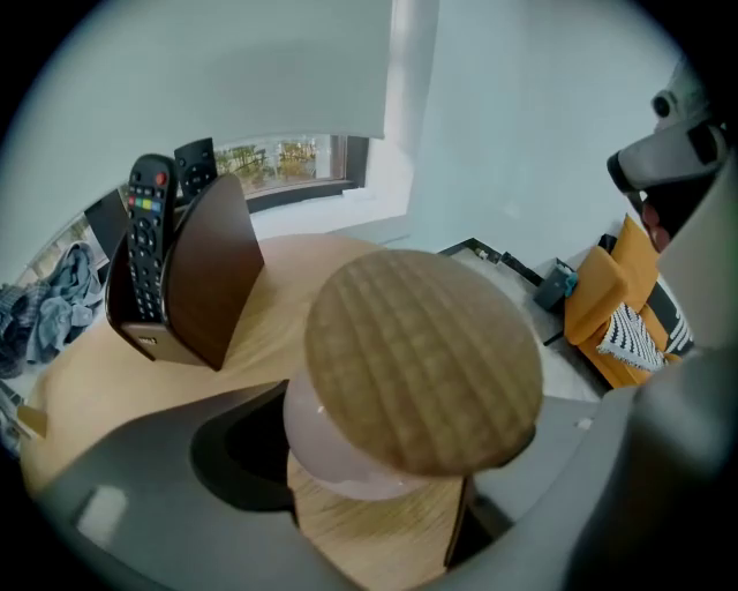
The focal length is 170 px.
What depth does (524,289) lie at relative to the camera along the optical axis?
103.1 centimetres

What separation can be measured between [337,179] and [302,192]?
0.203 meters

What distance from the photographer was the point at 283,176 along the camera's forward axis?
0.601 metres

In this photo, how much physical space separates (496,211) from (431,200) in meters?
0.792

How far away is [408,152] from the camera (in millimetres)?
470

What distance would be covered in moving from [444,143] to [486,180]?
0.525 metres

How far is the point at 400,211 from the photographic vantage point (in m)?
0.606

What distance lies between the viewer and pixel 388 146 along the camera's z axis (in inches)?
20.09

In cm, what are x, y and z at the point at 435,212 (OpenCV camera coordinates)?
(29.4, -36.3, 71.1)

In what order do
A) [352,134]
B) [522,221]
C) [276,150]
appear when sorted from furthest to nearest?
[522,221], [276,150], [352,134]

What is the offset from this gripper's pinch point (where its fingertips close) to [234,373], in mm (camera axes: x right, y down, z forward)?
(-122, 14, 8)

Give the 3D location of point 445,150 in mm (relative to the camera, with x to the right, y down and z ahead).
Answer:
(275, -520, 496)

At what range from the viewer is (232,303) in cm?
14.4

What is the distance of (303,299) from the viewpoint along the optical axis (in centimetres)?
18.0

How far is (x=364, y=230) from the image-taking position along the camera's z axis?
52.8 centimetres

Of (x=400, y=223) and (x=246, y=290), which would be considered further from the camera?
(x=400, y=223)

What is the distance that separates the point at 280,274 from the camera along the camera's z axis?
0.675 ft

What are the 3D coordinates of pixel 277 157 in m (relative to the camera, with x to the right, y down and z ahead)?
(-0.366, -0.542, 0.538)

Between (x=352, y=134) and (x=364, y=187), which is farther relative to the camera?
(x=364, y=187)

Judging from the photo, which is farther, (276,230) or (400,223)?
(400,223)

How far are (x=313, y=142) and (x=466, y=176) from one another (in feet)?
2.290

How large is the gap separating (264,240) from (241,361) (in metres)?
0.220

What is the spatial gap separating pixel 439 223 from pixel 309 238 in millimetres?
729

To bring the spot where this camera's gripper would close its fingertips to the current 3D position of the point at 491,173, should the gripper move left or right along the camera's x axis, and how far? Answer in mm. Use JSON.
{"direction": "right", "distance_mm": 701}

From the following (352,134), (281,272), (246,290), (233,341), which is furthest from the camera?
(352,134)

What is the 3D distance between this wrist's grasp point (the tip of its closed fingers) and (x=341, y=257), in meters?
0.171
